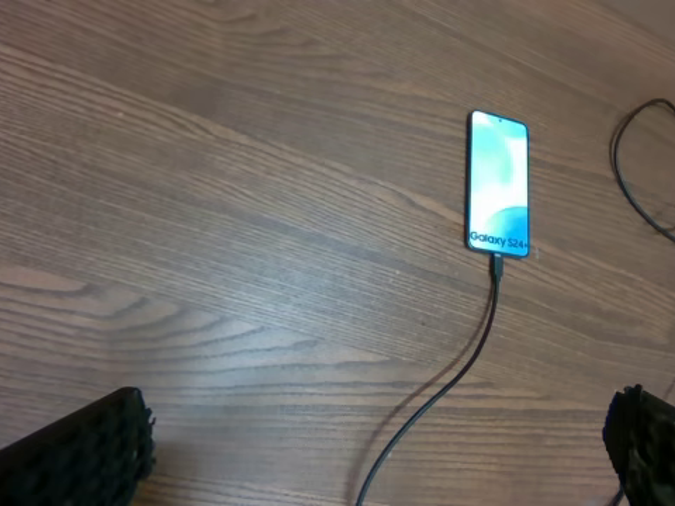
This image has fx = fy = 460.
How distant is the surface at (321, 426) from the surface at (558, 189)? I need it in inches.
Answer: 14.6 inches
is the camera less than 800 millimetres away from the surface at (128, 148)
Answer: Yes
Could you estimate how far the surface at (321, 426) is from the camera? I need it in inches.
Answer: 15.0 inches
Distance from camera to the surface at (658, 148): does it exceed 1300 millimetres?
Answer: No
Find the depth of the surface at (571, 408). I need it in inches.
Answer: 18.0 inches
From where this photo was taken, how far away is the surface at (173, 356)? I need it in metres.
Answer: 0.360 metres
